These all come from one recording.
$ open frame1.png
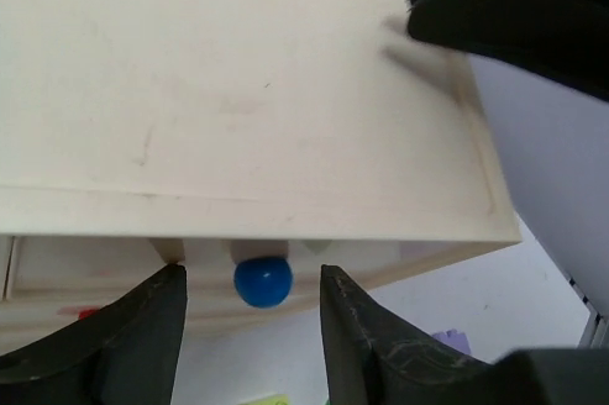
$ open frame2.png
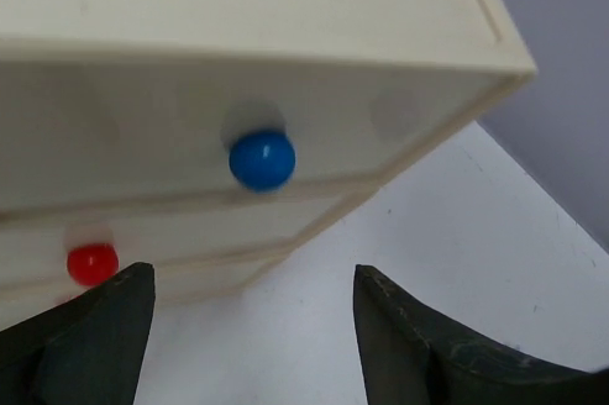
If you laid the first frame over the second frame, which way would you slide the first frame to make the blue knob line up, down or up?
Up
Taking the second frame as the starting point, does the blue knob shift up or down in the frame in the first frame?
Down
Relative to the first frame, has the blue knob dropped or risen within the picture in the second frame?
Risen
